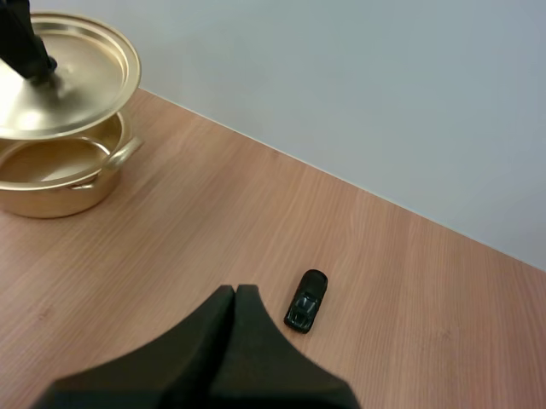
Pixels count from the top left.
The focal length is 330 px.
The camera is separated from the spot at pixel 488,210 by 42.2 centimeters.
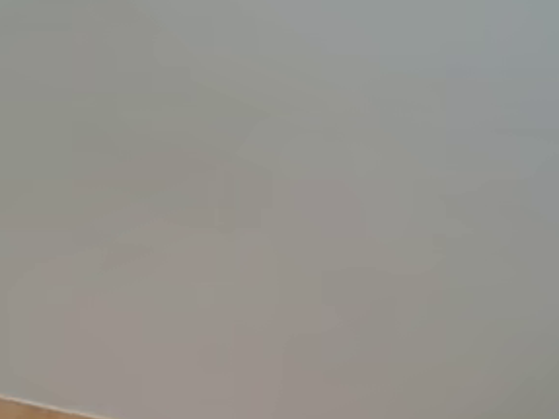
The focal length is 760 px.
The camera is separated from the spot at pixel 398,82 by 33.9 centimeters.
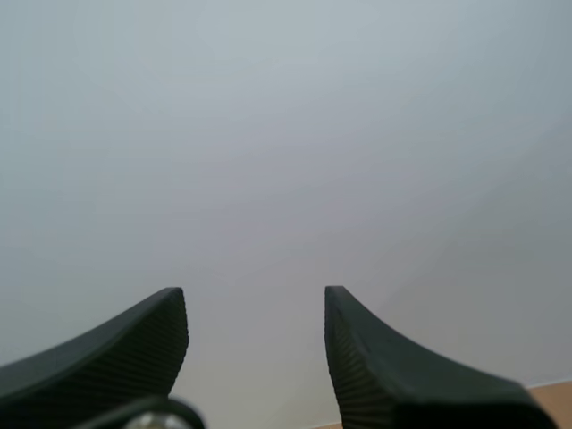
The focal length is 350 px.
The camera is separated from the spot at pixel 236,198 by 39.9 centimeters.
